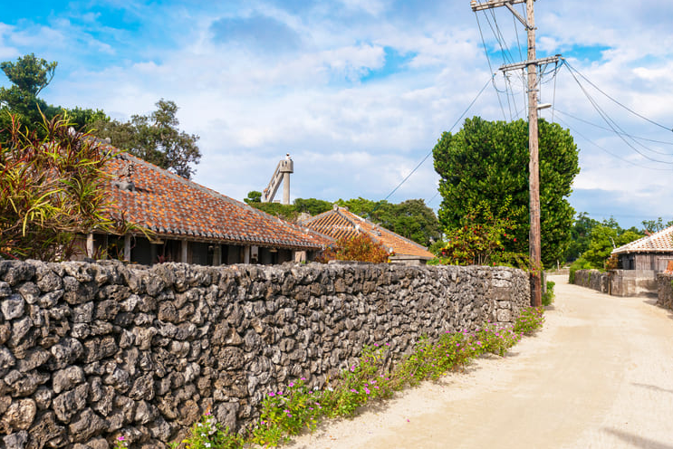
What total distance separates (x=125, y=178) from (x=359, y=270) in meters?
9.09

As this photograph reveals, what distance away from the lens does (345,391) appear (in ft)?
20.4

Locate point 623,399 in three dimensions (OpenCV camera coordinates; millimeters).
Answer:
(4040, 2486, 7257)

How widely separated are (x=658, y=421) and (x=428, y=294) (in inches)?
147

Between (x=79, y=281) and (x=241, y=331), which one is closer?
(x=79, y=281)

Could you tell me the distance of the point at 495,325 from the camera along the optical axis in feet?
39.4

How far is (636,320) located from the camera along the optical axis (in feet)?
54.1

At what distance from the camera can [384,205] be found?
197ft

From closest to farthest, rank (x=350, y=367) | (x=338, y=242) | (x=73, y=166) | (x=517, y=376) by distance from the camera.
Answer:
(x=73, y=166) → (x=350, y=367) → (x=517, y=376) → (x=338, y=242)

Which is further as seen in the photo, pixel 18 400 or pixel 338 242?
pixel 338 242

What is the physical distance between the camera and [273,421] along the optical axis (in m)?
5.17

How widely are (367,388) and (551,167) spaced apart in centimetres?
1536

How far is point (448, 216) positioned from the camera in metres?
20.5

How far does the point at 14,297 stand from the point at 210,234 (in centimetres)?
969

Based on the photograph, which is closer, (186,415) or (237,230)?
(186,415)

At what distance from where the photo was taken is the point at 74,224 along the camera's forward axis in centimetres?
454

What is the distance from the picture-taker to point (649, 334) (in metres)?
13.5

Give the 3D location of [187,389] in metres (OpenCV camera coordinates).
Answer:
(-1.39, 1.54, 4.45)

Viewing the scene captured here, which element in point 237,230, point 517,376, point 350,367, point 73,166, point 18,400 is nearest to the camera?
point 18,400

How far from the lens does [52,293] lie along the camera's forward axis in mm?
3507

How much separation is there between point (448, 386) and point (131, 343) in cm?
538

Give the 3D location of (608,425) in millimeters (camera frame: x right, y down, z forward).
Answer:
(3232, 2415, 6115)

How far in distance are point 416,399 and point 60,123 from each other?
569cm
